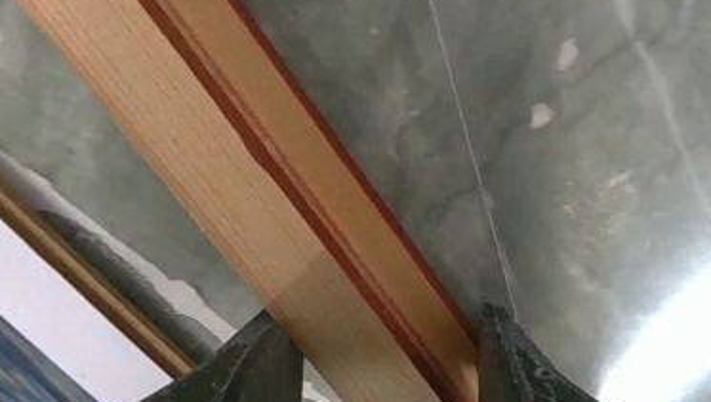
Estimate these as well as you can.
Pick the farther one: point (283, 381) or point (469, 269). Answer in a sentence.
When point (283, 381) and point (469, 269) are compared by camera distance, the farther is point (469, 269).

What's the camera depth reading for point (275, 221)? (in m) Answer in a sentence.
Seen from the camera, point (275, 221) lies at a depth of 0.129 m.

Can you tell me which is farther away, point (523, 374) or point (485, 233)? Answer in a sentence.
Comparing how far point (523, 374) and point (485, 233) are from the camera, the farther is point (485, 233).

